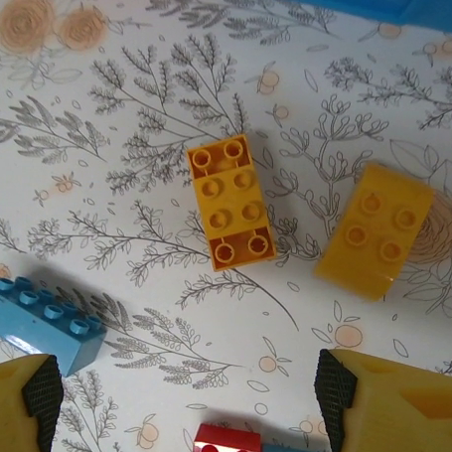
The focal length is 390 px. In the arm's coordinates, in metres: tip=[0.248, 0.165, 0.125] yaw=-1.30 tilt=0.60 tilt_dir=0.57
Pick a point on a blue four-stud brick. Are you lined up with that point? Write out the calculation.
Blue four-stud brick: pixel (37, 323)
Where the gripper would land if lowered vertically: (229, 317)
Gap right in the image ≈ -0.092 m
Gap up in the image ≈ 0.000 m
Image right, in the arm's axes = (cos(yaw), sin(yaw)) = (cos(-1.30), sin(-1.30)) = (0.267, -0.964)
Image up, in the arm's axes = (-sin(yaw), cos(yaw)) = (0.964, 0.267)
Move = gap right * image right + gap up * image up = -0.092 * (0.267, -0.964) + 0.000 * (0.964, 0.267) = (-0.025, 0.089) m
Target = tip + move = (0.248, 0.165) + (-0.025, 0.089) = (0.223, 0.254) m
Distance to move = sqrt((-0.025)^2 + 0.089^2) = 0.092 m
Lined up (within 0.02 m)? 0.092 >= 0.02, so no
